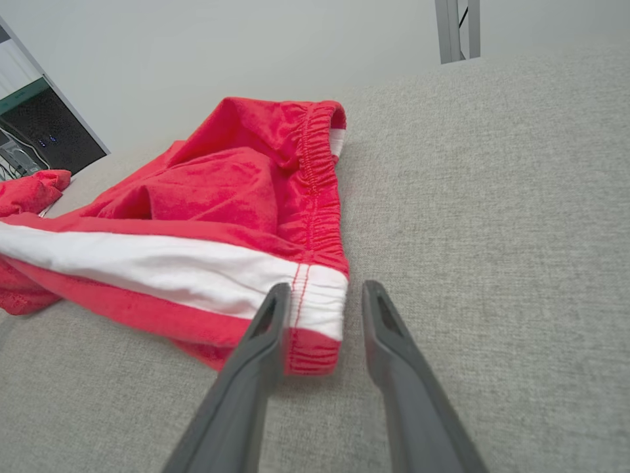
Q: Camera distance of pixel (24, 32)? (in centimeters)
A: Roughly 80.2 centimeters.
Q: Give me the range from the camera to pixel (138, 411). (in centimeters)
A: 14.5 centimeters, roughly.
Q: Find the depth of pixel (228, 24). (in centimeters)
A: Looks like 66.0 centimeters.
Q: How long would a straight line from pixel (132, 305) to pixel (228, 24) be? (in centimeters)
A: About 68.7 centimeters.
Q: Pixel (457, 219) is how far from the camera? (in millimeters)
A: Around 157 millimeters.
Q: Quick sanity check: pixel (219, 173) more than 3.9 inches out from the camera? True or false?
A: true
